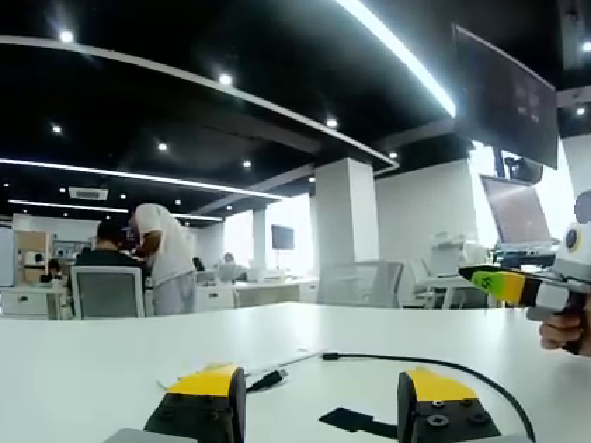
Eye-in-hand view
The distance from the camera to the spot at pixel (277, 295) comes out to 2.93 m.
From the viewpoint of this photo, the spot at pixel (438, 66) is 2.46 m away.
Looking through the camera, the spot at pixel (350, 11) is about 1.57 m away.
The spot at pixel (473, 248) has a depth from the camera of 2.21 m.
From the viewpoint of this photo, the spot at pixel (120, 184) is 5.24 m away.
